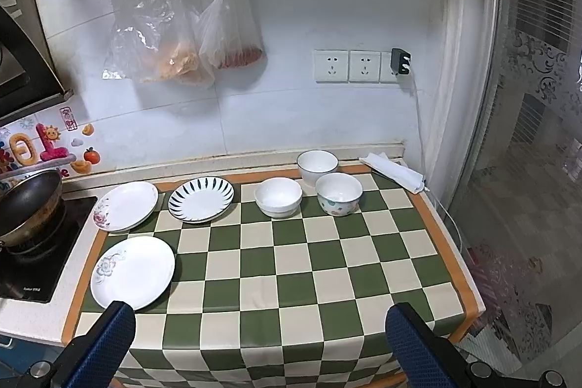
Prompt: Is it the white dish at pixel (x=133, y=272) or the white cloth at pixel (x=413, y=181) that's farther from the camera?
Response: white cloth

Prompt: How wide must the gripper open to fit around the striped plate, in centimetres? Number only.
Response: 18.2

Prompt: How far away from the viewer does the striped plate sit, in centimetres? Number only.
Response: 83.7

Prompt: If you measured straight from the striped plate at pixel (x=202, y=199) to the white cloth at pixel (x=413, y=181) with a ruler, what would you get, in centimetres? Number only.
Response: 59.2

